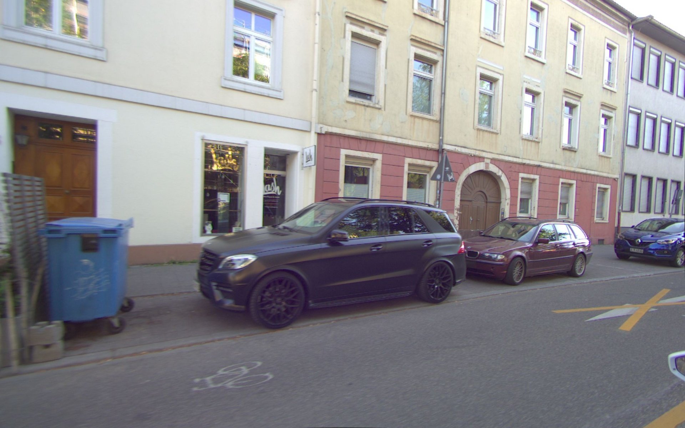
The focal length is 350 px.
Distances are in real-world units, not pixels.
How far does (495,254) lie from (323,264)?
4552 mm

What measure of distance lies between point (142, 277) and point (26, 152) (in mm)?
3553

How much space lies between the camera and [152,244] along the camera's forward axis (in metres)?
7.85

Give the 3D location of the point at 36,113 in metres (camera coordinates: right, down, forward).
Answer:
(-6.11, -1.96, 6.95)

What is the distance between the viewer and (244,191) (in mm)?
9012

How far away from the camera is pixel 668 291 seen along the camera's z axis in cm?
751

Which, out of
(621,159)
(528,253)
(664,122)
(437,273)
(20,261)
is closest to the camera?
(20,261)

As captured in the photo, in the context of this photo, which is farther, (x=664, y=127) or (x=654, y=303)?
(x=664, y=127)

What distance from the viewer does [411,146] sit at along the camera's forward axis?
1185 centimetres

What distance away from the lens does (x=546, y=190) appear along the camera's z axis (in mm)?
15731

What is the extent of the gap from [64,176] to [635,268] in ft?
50.2

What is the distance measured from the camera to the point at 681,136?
22.4 meters

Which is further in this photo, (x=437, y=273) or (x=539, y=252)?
(x=539, y=252)

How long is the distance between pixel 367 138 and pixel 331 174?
167 centimetres

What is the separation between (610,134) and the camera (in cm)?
1857

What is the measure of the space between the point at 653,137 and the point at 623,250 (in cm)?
1283

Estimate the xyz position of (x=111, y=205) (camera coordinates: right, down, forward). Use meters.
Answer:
(-4.95, -0.23, 7.43)

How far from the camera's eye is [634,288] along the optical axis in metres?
7.76

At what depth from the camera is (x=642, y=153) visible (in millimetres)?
20158

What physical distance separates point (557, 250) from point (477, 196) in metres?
5.34

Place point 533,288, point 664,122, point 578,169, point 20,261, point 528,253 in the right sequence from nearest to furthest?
1. point 20,261
2. point 533,288
3. point 528,253
4. point 578,169
5. point 664,122

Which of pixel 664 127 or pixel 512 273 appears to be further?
pixel 664 127

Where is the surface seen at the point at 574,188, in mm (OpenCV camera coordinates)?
(11088, -1301, 16949)
